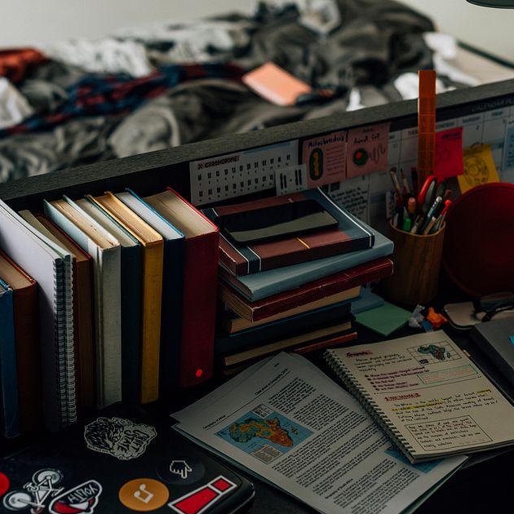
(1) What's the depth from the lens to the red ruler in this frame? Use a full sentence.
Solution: In camera coordinates, the red ruler has a depth of 1.66 m.
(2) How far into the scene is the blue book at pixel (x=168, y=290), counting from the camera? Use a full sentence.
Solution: Seen from the camera, the blue book at pixel (x=168, y=290) lies at a depth of 1.45 m.
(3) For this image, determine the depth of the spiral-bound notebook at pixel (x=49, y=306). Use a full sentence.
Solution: The range from the camera to the spiral-bound notebook at pixel (x=49, y=306) is 1.37 m.
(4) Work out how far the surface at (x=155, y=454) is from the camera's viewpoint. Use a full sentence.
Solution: Relative to the camera, the surface at (x=155, y=454) sits at a depth of 1.36 m.
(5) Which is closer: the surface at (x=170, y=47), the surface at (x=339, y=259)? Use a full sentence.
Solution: In the depth comparison of the surface at (x=170, y=47) and the surface at (x=339, y=259), the closer one is the surface at (x=339, y=259).
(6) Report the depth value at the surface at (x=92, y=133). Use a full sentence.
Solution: The camera depth at the surface at (x=92, y=133) is 2.79 m.
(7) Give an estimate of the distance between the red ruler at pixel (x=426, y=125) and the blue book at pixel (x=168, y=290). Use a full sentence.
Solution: The straight-line distance between the red ruler at pixel (x=426, y=125) and the blue book at pixel (x=168, y=290) is 0.44 m.
